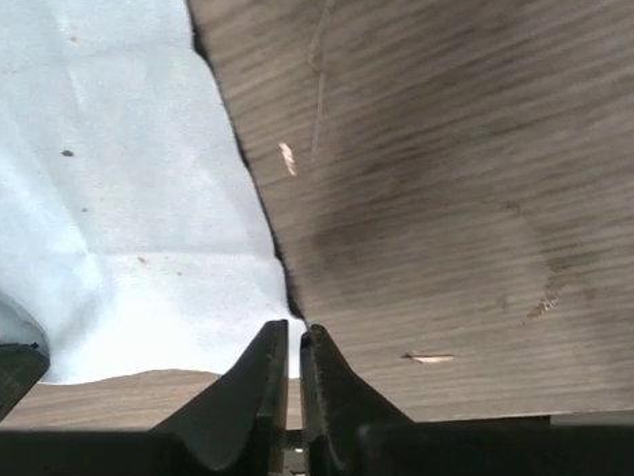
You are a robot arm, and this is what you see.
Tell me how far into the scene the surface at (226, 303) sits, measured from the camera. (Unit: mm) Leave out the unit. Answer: 171
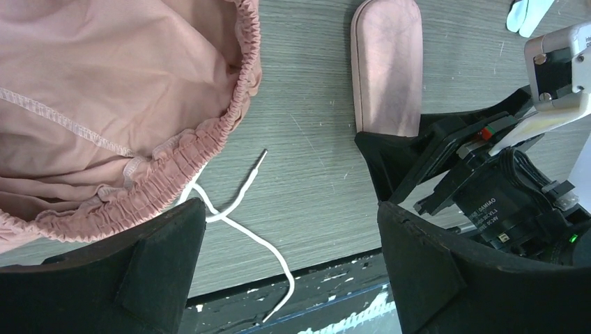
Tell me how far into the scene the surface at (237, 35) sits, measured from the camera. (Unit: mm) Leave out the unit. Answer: 208
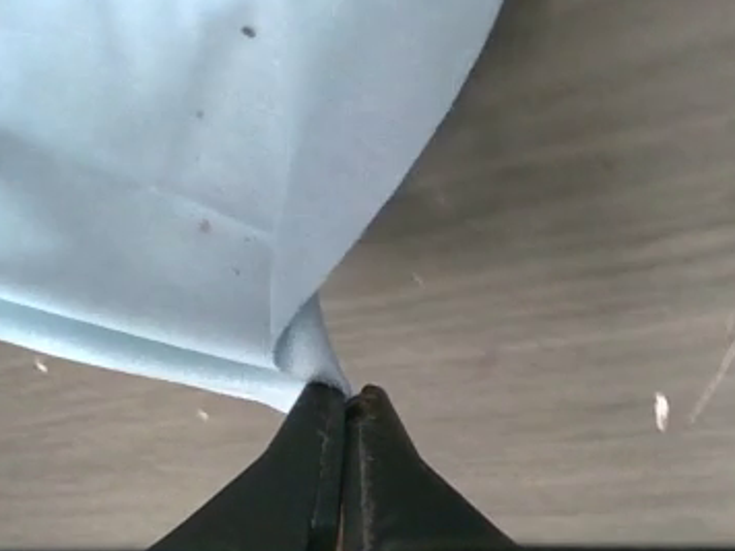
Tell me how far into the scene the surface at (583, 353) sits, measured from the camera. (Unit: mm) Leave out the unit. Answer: 174
